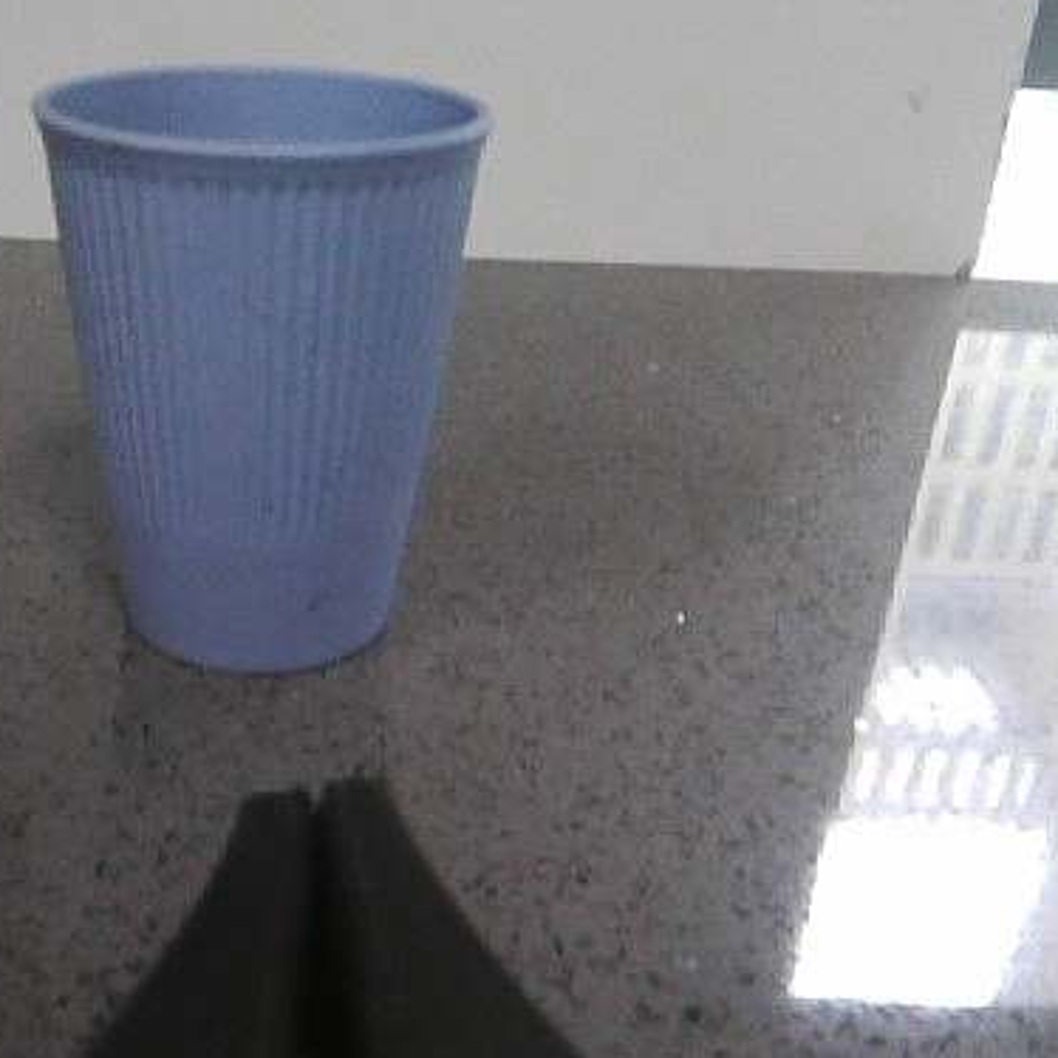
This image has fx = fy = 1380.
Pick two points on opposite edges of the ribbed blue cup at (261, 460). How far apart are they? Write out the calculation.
Physical size ≈ 12.2 cm
Edge pixels: (261, 69), (261, 671)
Apparent size = 671 − 69 = 602 px
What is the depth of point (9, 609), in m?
0.295
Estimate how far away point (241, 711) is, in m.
0.263
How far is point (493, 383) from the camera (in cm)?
42.9
